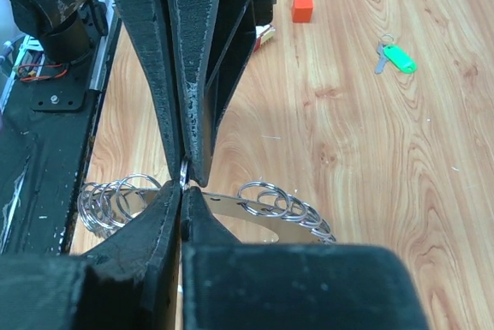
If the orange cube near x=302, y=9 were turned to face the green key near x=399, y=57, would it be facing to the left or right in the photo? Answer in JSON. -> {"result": "right"}
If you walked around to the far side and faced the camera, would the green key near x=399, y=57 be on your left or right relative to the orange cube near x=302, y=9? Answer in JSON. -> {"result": "left"}
